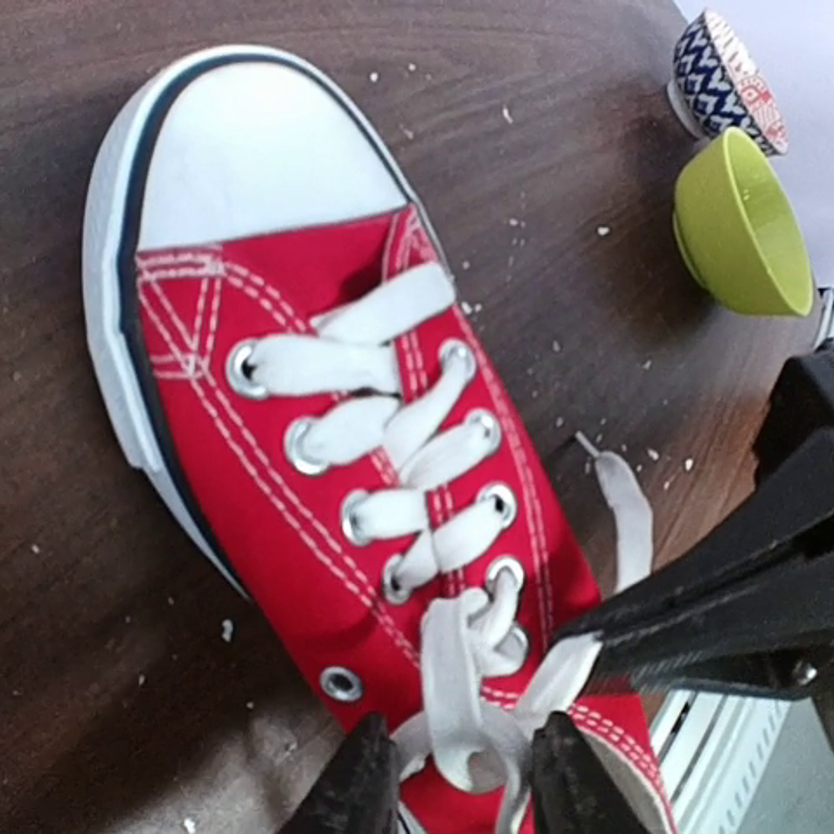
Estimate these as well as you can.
Is the patterned bowl located at (716, 87) on the left or right of the gripper as seen in the photo?
a: left b: right
b: right
How far off is the green cup from the fingertips in each gripper direction?
a: 0.13 meters right / 0.07 meters down / 0.21 meters forward b: 0.13 meters right / 0.07 meters up / 0.21 meters forward c: 0.13 meters left / 0.07 meters down / 0.21 meters forward d: 0.13 meters left / 0.07 meters up / 0.21 meters forward
b: 0.13 meters right / 0.07 meters up / 0.21 meters forward
Can you confirm the jaws are lined up with the red sneaker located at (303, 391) to within 0.02 meters?
a: Yes b: No
b: No
How far back from the lens is the red sneaker?
a: 0.17 meters b: 0.10 meters
b: 0.10 meters
Looking down the gripper's axis, how far ahead of the tips is the patterned bowl located at (716, 87)?
a: 0.09 meters b: 0.16 meters c: 0.30 meters
c: 0.30 meters
